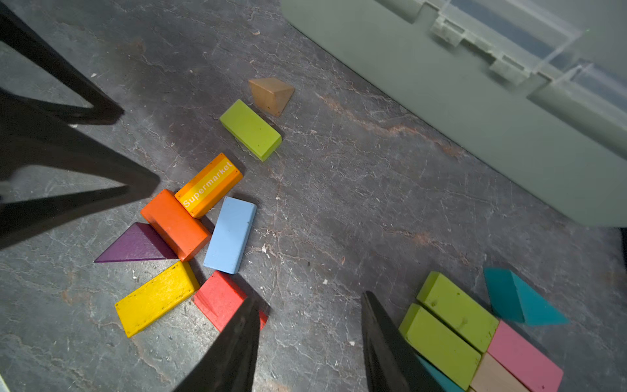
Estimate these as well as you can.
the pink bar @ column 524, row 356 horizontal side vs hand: Right
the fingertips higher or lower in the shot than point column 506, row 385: Higher
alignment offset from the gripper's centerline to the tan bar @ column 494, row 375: 152 millimetres to the right, 119 millimetres down
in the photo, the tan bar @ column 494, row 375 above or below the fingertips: Below
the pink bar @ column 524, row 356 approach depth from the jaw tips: 45 millimetres
